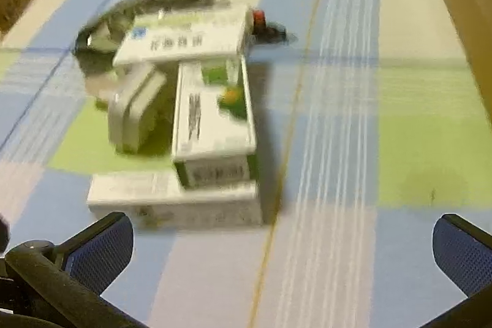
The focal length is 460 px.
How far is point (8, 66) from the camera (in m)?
0.495
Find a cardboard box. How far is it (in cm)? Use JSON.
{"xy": [214, 135], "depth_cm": 30.9}
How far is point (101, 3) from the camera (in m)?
0.571
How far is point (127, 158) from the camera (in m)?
0.380
